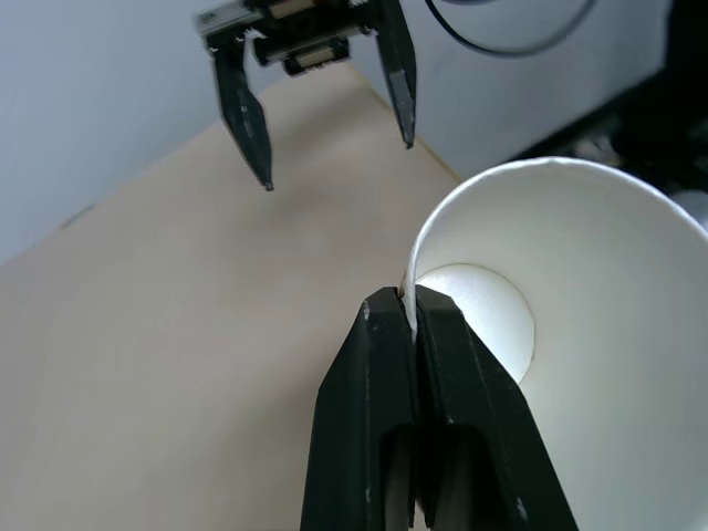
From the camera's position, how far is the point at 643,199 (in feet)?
0.268

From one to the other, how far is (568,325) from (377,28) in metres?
0.167

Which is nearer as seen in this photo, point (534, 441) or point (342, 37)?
point (534, 441)

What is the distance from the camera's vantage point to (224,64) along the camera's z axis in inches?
8.24

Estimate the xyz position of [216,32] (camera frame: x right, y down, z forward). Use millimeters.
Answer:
(-66, -114, 209)

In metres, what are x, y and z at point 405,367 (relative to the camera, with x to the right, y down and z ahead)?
(0.008, 0.015, 0.065)

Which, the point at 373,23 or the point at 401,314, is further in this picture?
the point at 373,23

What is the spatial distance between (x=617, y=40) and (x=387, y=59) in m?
0.886

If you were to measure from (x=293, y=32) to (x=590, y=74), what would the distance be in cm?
89.3

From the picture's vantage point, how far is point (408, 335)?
71 millimetres

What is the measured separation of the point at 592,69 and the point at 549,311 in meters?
0.955

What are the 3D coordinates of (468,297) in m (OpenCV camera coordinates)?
(0.038, 0.010, 0.145)

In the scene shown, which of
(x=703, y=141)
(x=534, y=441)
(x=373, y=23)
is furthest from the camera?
(x=703, y=141)

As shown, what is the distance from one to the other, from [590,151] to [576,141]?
0.038 meters

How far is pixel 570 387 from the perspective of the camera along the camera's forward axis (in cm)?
12.9

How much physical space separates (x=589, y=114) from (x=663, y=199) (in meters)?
1.069

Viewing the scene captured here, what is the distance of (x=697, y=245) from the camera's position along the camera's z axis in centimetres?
8.0

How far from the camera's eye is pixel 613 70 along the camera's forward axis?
0.906m

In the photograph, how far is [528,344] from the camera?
0.146m

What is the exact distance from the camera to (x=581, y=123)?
986mm

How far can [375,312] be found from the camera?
0.245 ft

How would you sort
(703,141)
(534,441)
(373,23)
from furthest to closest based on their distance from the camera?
(703,141)
(373,23)
(534,441)

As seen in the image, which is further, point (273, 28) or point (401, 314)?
point (273, 28)
